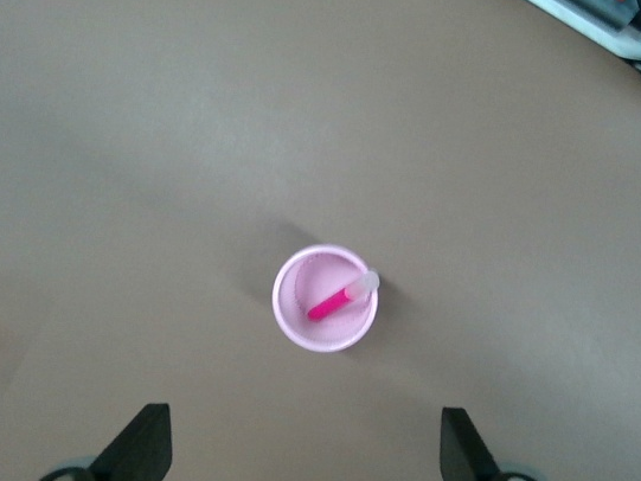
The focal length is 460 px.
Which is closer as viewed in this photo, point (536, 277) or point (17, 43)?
point (536, 277)

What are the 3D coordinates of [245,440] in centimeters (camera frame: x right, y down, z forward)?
(-8.1, 21.8, 49.3)

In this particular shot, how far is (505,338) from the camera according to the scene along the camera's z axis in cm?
46.8

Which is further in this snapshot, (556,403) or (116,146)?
(116,146)

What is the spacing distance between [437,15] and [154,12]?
0.298 m

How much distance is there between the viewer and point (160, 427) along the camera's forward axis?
14.2 cm

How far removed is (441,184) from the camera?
47.4cm

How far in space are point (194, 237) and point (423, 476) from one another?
0.355 metres

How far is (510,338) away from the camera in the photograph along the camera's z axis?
1.535 feet

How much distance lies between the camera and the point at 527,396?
466 millimetres

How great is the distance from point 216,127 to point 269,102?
0.062 metres

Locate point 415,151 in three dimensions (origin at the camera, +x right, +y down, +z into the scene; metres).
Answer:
(0.098, -0.092, 0.477)

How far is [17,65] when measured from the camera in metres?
0.512

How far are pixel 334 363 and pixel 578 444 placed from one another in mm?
271

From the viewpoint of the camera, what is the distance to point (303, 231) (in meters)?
0.486

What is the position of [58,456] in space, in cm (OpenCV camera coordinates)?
(-29.4, 24.3, 51.1)

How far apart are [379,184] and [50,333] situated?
0.397 meters

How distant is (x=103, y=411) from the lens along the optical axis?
1.662 ft

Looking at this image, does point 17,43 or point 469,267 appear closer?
point 469,267

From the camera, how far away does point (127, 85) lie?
1.648 ft

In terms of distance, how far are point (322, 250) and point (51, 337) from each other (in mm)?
339
